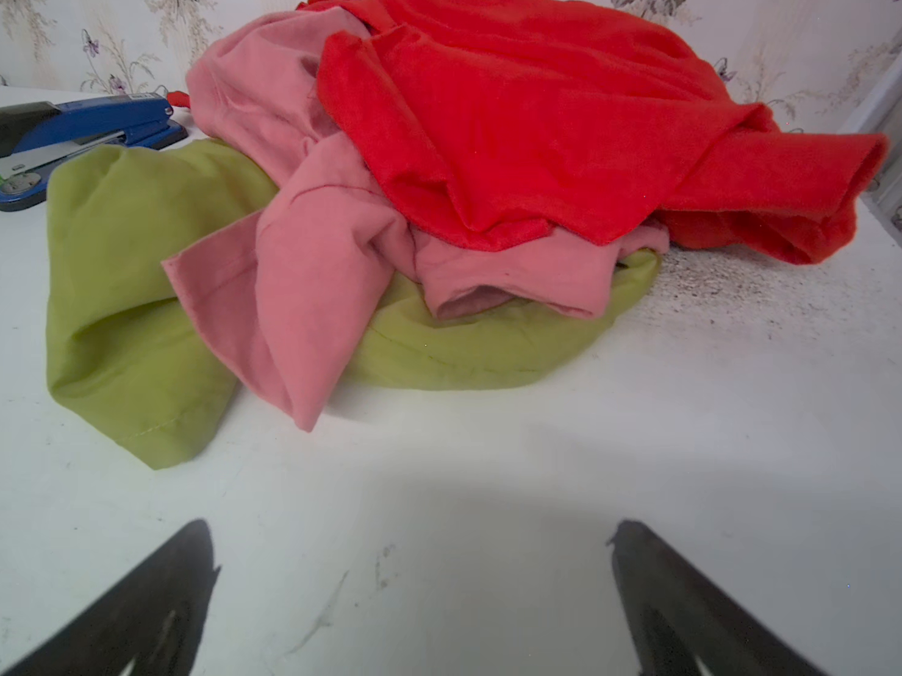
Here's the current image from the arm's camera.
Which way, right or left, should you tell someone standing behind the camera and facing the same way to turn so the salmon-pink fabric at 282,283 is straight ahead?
left
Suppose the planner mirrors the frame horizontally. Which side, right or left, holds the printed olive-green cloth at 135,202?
right
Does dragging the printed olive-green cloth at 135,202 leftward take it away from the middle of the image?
yes
